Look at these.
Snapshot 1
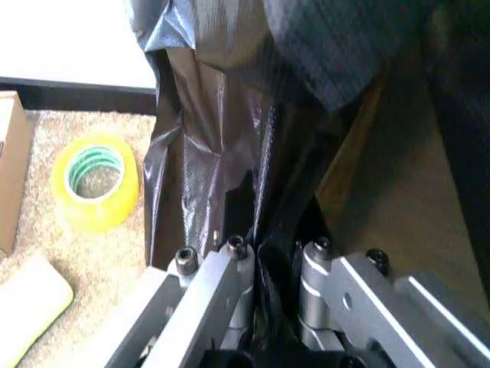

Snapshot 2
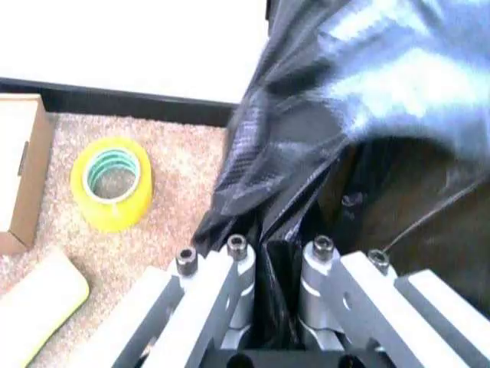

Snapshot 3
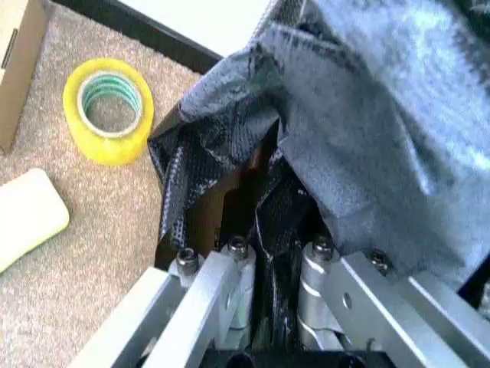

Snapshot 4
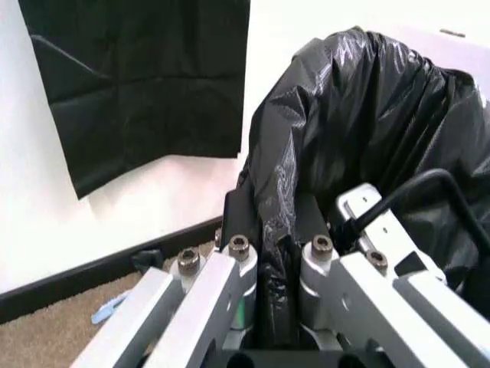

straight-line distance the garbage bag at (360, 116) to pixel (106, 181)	393 millimetres
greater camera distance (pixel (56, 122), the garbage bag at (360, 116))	pixel (56, 122)
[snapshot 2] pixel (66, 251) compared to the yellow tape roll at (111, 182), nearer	pixel (66, 251)
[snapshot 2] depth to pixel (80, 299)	344 millimetres
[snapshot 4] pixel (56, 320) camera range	468 millimetres
